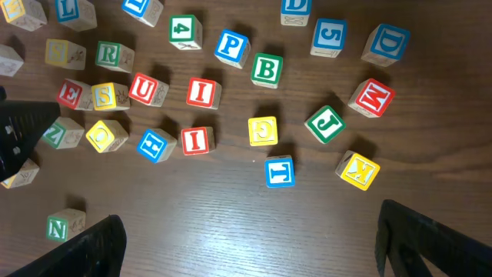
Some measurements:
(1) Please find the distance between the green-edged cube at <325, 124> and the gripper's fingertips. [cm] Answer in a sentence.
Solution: I'd put it at 19.2 cm.
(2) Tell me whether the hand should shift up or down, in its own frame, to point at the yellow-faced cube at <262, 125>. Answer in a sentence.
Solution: Move the gripper down.
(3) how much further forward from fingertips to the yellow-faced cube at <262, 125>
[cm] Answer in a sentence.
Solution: It's 17.9 cm.
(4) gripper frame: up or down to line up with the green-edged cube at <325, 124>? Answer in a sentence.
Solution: The gripper should go down.
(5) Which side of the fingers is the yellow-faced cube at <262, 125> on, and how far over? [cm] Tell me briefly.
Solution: 1.9 cm to the right, roughly.
